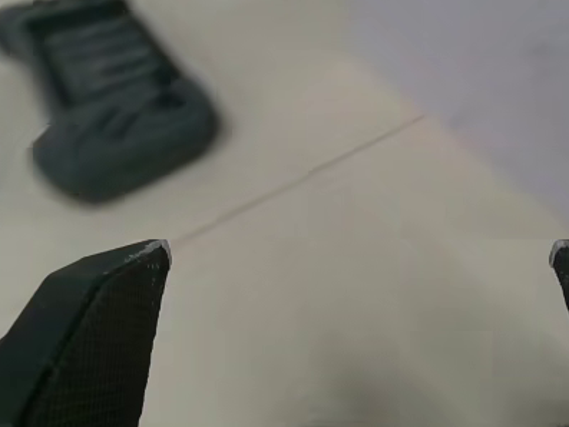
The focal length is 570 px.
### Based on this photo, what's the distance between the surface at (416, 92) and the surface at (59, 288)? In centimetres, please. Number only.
27.5

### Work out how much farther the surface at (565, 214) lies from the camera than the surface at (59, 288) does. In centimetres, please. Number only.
17.7

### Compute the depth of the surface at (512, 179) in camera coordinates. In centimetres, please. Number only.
27.3

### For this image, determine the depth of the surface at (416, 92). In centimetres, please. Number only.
31.6

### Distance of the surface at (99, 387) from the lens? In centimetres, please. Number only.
7.0

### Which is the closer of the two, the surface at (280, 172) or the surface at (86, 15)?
surface at (280, 172)

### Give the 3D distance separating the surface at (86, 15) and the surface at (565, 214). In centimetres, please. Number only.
32.9

